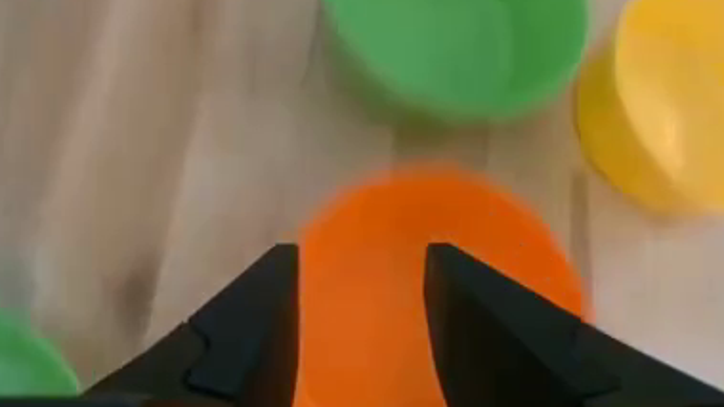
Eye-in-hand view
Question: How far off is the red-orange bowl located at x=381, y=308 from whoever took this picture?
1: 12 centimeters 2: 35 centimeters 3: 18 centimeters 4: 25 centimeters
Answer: 4

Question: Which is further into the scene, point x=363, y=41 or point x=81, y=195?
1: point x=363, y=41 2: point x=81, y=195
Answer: 1

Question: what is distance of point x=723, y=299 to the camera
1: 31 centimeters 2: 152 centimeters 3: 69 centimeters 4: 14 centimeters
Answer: 1

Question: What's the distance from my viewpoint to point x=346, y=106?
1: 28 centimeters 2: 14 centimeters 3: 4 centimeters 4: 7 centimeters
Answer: 1

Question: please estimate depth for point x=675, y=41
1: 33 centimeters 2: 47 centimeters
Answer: 1

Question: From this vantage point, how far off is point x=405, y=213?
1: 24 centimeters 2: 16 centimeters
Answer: 1

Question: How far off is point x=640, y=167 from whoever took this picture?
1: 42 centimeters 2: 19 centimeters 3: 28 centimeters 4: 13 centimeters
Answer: 3

